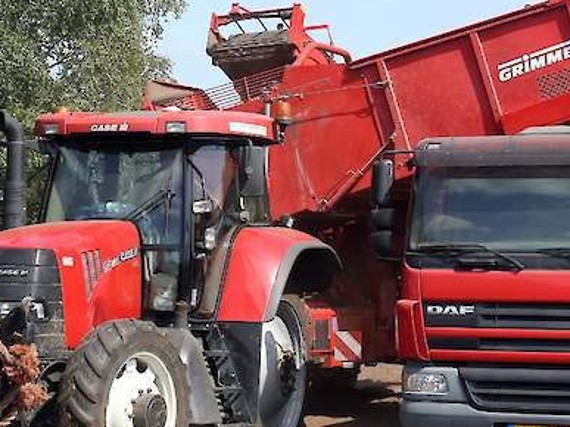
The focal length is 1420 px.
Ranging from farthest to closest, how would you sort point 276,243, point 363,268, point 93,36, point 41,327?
point 93,36 → point 363,268 → point 276,243 → point 41,327

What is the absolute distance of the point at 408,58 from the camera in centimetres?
1309

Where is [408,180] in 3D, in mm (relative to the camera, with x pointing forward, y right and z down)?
(12442, 1087, -291)

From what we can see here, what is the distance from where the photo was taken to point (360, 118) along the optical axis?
1319 centimetres

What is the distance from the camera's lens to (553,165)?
1035 cm

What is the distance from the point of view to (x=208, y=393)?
10.4m

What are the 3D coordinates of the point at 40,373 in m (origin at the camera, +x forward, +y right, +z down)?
(9.59, -1.61, 1.06)

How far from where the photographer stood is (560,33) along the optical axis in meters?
12.8

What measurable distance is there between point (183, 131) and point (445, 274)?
2.27 m

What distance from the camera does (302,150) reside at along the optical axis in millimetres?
13354

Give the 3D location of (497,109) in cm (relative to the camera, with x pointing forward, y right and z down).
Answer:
(1289, 194, -95)

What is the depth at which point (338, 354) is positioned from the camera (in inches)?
503

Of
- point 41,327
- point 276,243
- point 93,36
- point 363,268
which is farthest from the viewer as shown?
point 93,36

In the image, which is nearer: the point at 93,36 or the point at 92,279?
the point at 92,279

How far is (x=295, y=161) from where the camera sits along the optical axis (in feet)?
43.9

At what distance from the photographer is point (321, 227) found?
13747 millimetres

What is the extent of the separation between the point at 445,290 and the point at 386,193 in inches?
43.4

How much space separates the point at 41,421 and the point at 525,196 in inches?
149

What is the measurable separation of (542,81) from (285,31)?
101 inches

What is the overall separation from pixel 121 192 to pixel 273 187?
264 centimetres

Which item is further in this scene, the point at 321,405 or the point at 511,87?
the point at 321,405

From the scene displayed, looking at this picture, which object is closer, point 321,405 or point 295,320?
point 295,320

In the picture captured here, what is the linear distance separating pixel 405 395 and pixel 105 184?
2.81m
